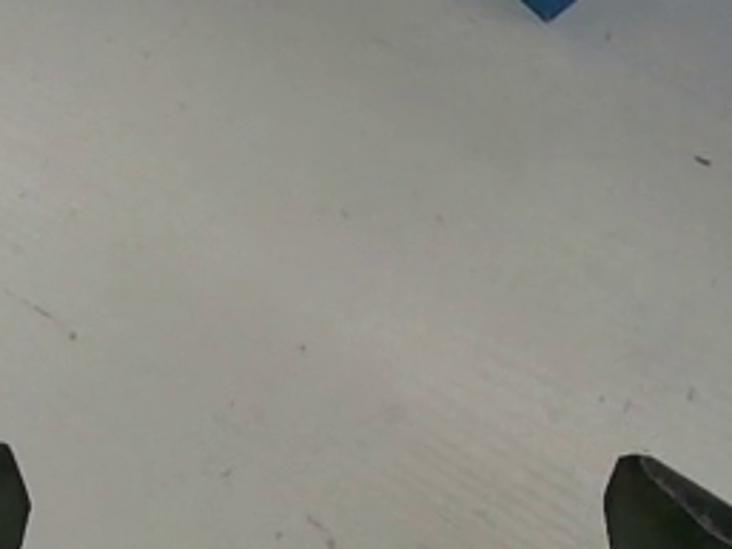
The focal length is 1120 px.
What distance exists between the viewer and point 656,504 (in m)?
0.13

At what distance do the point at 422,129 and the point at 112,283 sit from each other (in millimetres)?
109

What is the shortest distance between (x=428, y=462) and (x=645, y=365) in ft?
0.23

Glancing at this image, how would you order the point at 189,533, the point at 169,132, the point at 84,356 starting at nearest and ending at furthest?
the point at 189,533, the point at 84,356, the point at 169,132

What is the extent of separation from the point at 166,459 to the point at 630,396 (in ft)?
0.45

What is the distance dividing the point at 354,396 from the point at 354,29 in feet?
0.41

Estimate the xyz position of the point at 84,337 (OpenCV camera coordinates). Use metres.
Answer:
(-0.088, 0.020, 0.346)

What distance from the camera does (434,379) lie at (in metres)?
0.33

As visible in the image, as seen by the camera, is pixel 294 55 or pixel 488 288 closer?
pixel 488 288

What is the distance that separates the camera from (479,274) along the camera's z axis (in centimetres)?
34.1

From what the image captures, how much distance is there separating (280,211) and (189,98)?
52 millimetres

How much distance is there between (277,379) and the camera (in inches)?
13.20

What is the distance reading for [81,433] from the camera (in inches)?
13.22

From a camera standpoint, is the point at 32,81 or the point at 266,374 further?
the point at 32,81

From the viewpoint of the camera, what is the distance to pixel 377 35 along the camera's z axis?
372mm

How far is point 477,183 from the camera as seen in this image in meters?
0.35

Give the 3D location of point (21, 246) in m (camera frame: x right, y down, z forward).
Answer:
(-0.111, -0.009, 0.359)

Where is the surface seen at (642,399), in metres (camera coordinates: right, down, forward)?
(0.080, 0.037, 0.323)

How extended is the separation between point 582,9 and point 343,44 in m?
0.08

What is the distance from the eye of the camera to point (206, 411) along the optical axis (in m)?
0.33

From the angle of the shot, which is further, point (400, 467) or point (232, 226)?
point (232, 226)

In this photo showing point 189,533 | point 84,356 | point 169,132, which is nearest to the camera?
point 189,533

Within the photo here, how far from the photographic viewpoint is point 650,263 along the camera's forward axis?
33.6cm
